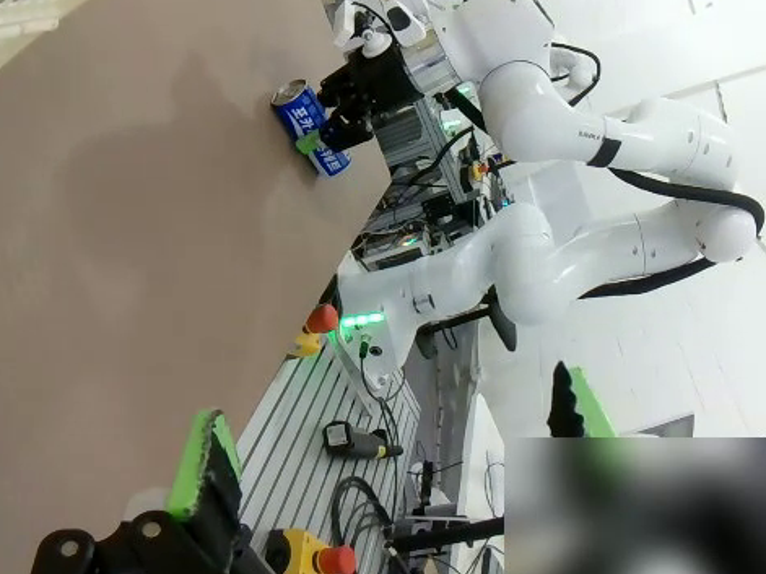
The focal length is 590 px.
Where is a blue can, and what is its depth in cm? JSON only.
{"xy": [296, 103], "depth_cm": 72.1}
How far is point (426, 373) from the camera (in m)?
3.739
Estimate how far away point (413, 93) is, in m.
0.712
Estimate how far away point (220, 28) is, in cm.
63.6
